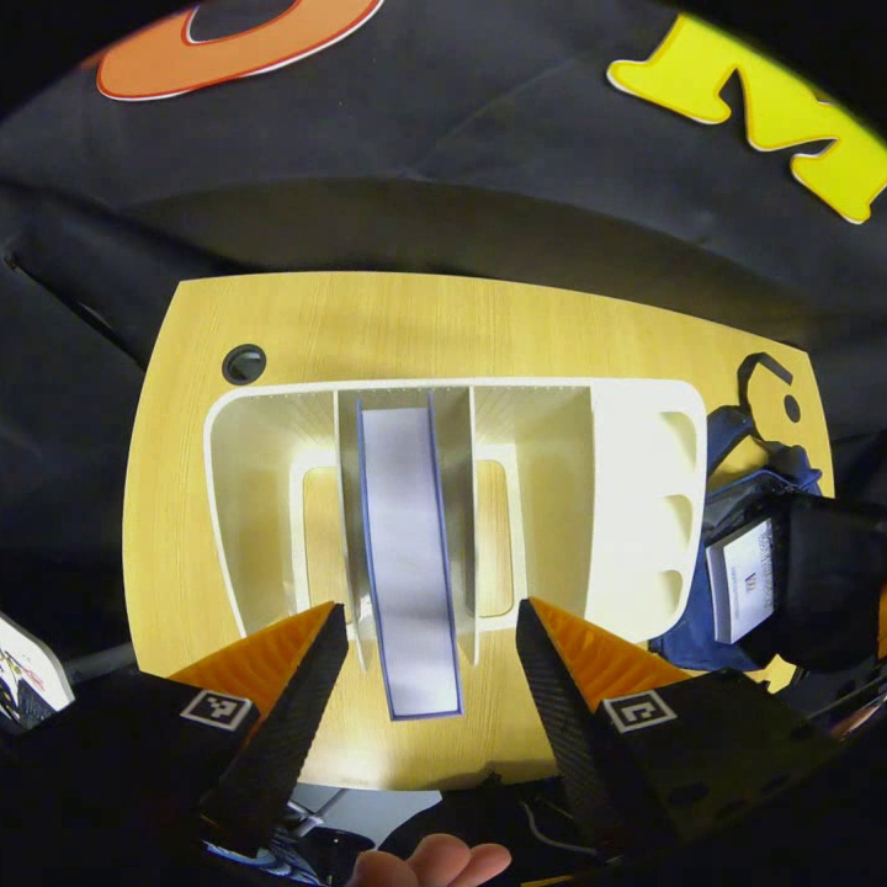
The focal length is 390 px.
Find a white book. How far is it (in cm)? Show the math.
Pixel: (400, 476)
Edge pixels: (369, 564), (446, 557)
Size in pixels = sqrt((446 - 369)**2 + (564 - 557)**2) = 77 px
True size ~ 3.1 cm
Distance = focal length * true size / size in pixels = 390 * 3.1 / 77 = 15.7 cm
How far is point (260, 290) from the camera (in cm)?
41.6
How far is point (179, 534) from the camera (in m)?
0.344
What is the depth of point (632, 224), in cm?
29.2
